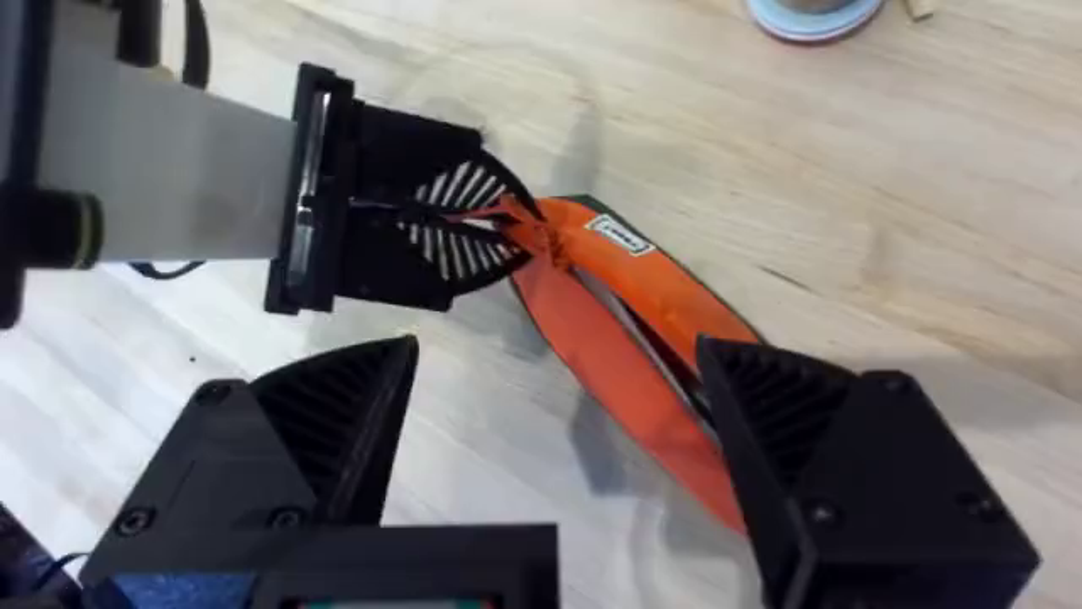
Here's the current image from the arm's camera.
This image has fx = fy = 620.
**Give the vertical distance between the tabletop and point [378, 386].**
26.5 cm

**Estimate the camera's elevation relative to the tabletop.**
37.2 cm

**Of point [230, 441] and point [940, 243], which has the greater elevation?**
point [230, 441]

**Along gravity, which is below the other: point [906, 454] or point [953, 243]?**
point [953, 243]

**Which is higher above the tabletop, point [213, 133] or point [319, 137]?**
point [213, 133]

